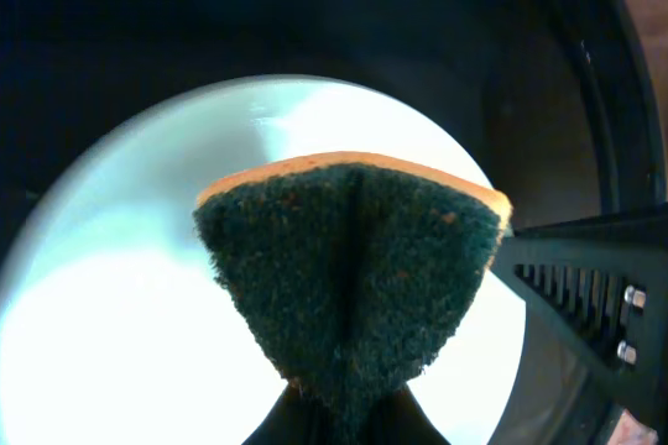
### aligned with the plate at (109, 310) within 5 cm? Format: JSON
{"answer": false}

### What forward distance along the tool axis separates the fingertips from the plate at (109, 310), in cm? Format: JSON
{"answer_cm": 3.7}

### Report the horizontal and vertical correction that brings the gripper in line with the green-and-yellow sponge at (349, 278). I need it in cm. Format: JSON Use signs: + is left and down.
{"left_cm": -0.2, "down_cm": -3.3}

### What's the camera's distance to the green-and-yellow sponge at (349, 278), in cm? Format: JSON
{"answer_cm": 7.0}

